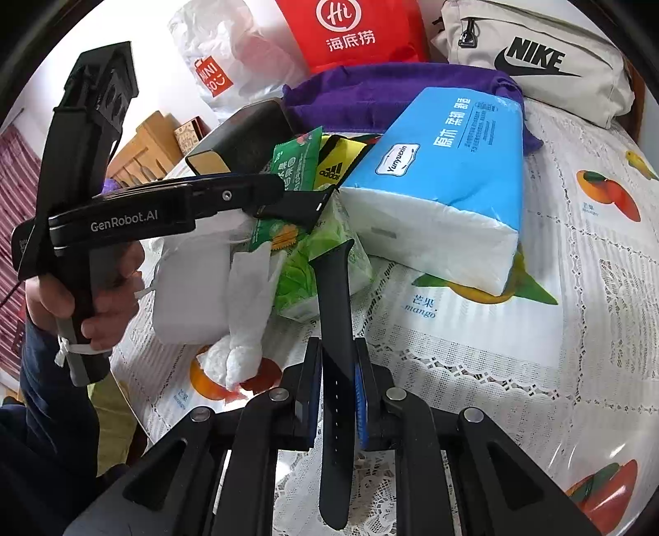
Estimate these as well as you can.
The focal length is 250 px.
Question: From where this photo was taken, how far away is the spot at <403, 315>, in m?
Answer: Roughly 0.130 metres from the viewpoint.

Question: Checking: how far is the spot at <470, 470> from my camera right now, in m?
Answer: Its depth is about 0.046 metres.

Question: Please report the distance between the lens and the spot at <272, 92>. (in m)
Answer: Roughly 0.403 metres from the viewpoint.

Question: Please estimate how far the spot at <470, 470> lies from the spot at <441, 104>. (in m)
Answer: About 0.198 metres.

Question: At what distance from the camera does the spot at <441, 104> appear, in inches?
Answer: Roughly 5.3 inches.

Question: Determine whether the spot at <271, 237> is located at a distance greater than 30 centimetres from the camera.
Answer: No

